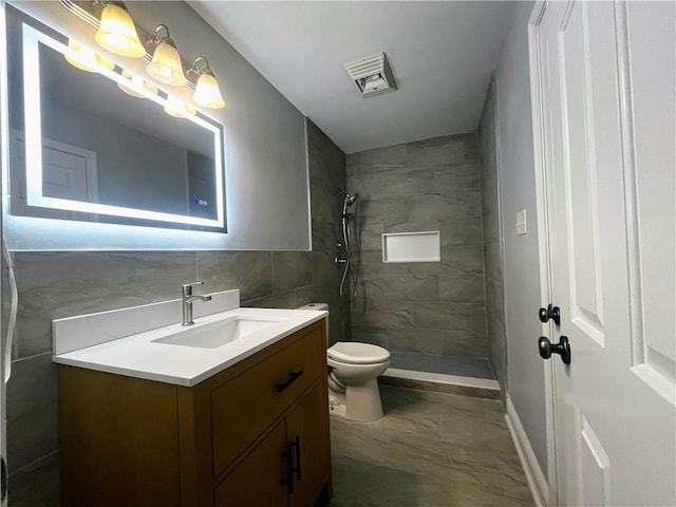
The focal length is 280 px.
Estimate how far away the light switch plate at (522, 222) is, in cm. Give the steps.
Edges: (521, 210), (521, 235)
Real size ≈ 11.9 cm
Size in the image = 235 − 210 = 25 px
Depth = focal length × real size / size in the image = 280 × 11.9 / 25 = 133.3 cm
